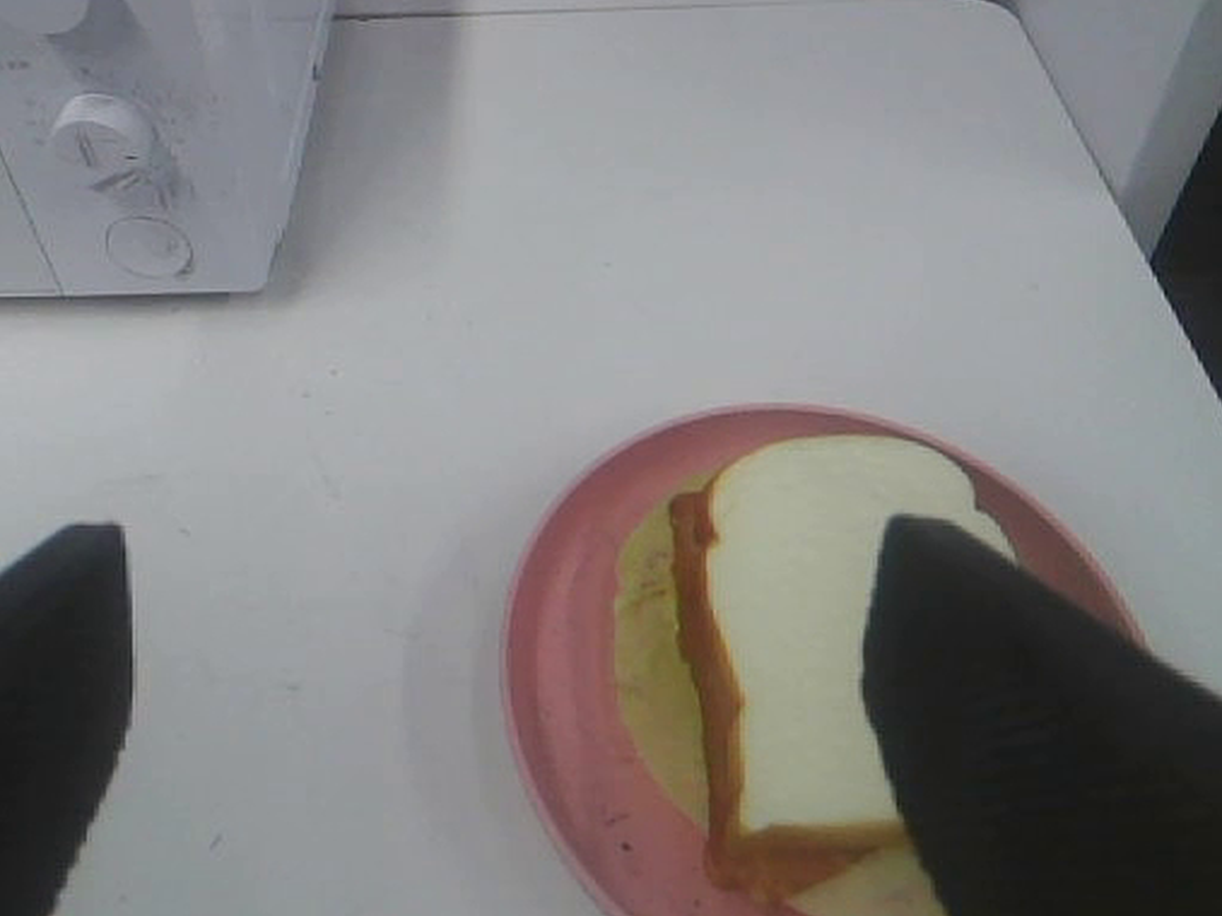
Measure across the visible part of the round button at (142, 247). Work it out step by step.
Actual size ≈ 3.6 cm
Edges: (107, 247), (191, 247)
Size in the image = 191 - 107 = 84 px
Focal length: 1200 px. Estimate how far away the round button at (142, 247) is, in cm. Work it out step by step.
Distance from the camera = focal length · actual size / size in the image = 1200 · 3.6 / 84 = 51.4 cm
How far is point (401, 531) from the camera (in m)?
0.466
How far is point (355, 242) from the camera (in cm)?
57.9
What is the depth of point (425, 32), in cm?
69.9
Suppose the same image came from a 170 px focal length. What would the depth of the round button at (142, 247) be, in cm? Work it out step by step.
Distance from the camera = focal length · actual size / size in the image = 170 · 3.6 / 84 = 7.3 cm
